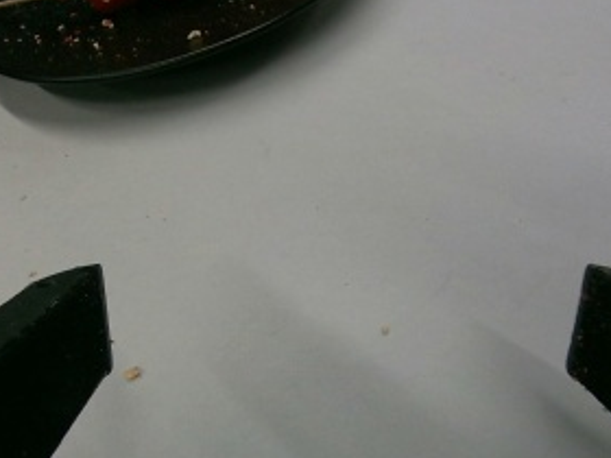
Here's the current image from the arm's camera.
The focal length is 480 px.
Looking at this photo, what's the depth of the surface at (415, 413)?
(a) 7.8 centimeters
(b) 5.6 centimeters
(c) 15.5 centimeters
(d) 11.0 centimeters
(d)
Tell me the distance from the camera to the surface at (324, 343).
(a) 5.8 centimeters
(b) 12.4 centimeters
(b)
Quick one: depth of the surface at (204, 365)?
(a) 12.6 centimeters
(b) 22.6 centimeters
(a)
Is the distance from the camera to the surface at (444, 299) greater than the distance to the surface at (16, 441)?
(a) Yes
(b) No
(a)
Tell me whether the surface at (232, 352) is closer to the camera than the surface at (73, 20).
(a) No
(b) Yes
(b)
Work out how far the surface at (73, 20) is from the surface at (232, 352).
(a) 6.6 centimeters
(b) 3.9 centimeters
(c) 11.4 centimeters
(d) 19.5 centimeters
(d)
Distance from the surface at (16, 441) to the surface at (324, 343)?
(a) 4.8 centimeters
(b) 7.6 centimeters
(b)
